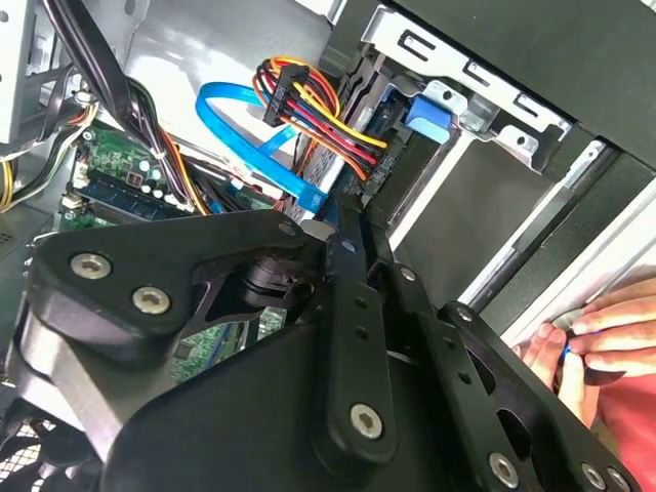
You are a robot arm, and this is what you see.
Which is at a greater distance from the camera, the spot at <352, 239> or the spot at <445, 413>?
The spot at <352, 239>.
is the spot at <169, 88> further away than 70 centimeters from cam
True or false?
False.
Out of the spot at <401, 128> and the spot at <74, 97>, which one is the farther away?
The spot at <74, 97>.
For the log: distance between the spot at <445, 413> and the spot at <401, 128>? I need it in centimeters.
About 11.4 centimeters.
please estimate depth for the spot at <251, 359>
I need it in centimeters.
About 7.3 centimeters.
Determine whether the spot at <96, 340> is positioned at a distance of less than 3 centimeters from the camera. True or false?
False.
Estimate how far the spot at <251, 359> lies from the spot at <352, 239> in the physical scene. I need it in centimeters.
About 6.1 centimeters.
